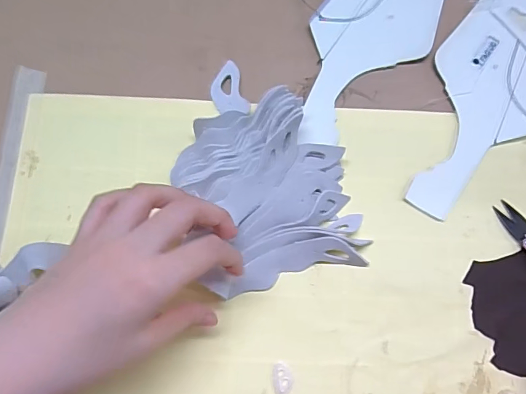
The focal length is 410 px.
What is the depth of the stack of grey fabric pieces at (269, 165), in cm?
31.0
